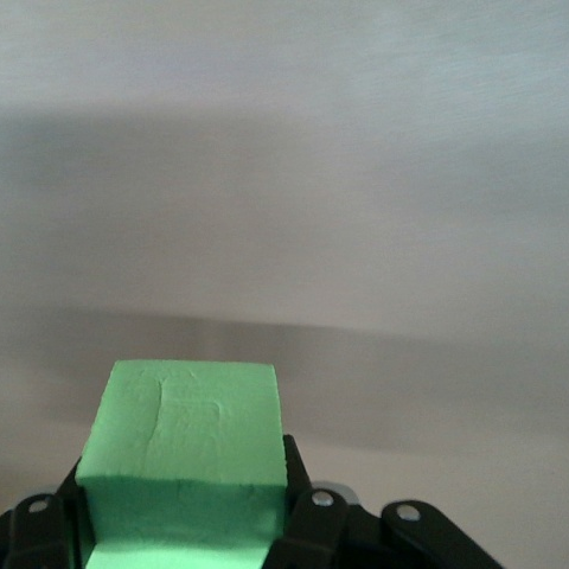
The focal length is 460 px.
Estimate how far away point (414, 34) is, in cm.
17.5
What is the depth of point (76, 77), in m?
0.192
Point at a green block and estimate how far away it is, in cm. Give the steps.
Pixel: (181, 471)
Edges: (78, 464), (285, 464)
Apparent span = 285 - 78 = 207 px
Real span ≈ 5.4 cm
Depth = focal length × real span / apparent span = 460 × 5.4 / 207 = 12.0 cm
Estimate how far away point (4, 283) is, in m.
0.230
